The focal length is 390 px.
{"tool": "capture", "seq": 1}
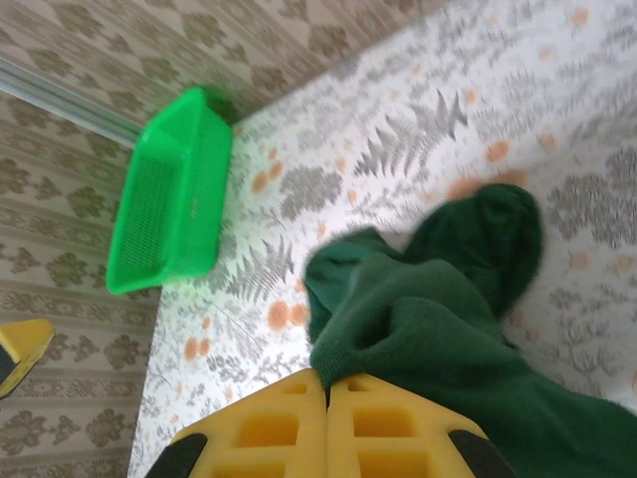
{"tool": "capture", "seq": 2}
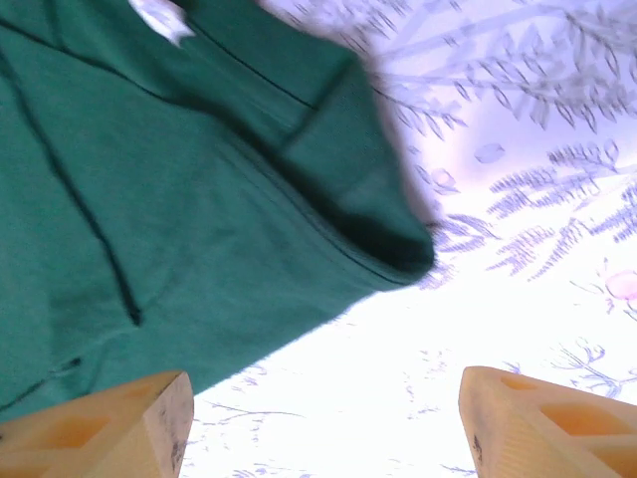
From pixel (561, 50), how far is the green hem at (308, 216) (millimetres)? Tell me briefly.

My estimate is 92 mm.

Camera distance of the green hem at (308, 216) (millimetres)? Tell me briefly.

Looks like 145 mm.

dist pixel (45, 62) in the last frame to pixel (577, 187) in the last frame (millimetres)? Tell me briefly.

I get 223 mm.

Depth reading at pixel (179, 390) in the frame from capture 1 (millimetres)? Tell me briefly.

Roughly 646 mm from the viewpoint.

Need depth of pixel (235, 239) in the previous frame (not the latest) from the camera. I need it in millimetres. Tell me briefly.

About 662 mm from the camera.

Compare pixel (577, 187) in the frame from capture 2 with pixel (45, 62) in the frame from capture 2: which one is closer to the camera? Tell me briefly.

Closer: pixel (577, 187) in the frame from capture 2

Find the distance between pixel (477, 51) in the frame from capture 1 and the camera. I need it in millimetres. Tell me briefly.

Roughly 441 mm from the viewpoint.

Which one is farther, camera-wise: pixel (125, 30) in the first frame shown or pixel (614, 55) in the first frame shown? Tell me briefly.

Pixel (125, 30) in the first frame shown is the farther one.

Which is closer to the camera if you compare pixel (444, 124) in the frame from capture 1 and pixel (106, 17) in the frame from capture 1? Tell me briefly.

Going with pixel (444, 124) in the frame from capture 1.

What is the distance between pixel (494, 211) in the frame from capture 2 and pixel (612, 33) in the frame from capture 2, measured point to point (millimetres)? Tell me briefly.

Somewhere around 56 mm.

